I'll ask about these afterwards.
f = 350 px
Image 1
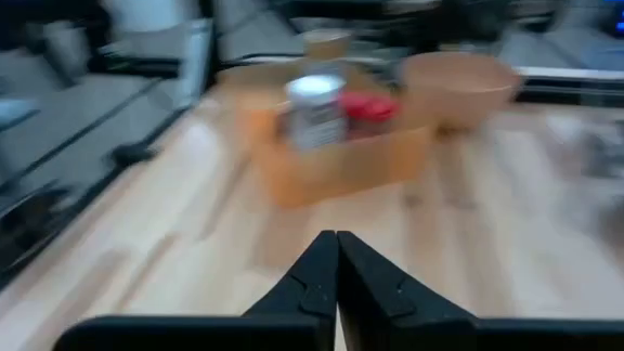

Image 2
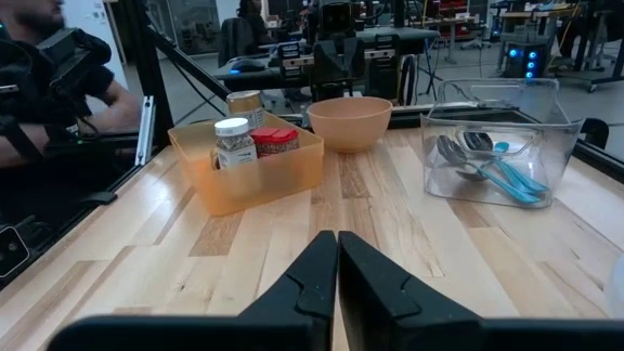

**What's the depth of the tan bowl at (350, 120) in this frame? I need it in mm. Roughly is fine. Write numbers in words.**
Five hundred seventy-one millimetres

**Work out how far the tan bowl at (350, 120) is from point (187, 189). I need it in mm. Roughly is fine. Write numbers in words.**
Two hundred eighty millimetres

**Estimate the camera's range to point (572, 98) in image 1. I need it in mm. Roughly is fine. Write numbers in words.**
Five hundred seventy-nine millimetres

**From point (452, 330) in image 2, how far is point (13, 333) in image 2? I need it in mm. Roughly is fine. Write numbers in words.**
Four hundred three millimetres

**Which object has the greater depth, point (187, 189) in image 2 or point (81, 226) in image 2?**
Point (187, 189) in image 2

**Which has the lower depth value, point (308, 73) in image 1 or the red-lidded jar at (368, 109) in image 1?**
The red-lidded jar at (368, 109) in image 1

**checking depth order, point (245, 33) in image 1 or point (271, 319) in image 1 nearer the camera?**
Point (271, 319) in image 1

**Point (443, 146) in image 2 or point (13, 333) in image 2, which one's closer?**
Point (13, 333) in image 2

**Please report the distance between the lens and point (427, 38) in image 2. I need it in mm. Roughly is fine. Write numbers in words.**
One thousand one hundred ninety millimetres

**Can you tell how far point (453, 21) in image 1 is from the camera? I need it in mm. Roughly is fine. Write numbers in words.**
Three hundred eighty-three millimetres

